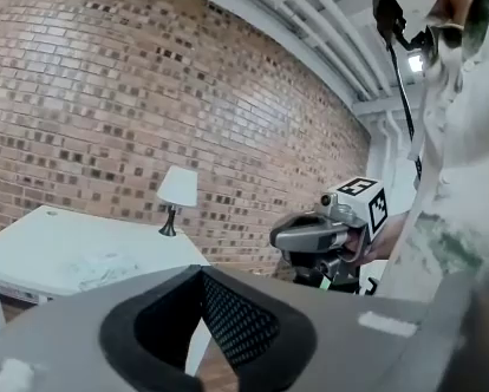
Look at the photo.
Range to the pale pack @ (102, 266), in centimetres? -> It's about 33.7 cm away.
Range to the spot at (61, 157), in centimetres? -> It's about 54.7 cm away.
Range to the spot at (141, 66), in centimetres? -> It's about 68.7 cm away.
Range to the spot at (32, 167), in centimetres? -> It's about 45.6 cm away.
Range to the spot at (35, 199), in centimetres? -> It's about 49.1 cm away.
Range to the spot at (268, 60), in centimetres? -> It's about 118.2 cm away.
